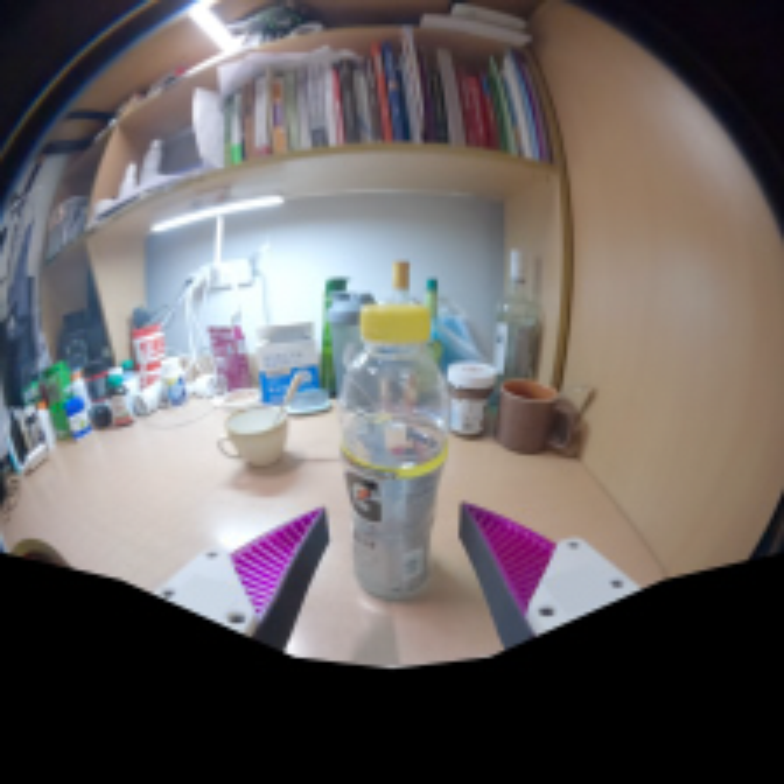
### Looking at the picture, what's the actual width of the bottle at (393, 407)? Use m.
0.064m

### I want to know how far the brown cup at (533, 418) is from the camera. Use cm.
43.1cm

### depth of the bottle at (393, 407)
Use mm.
164mm

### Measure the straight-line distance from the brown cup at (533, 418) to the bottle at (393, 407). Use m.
0.344m

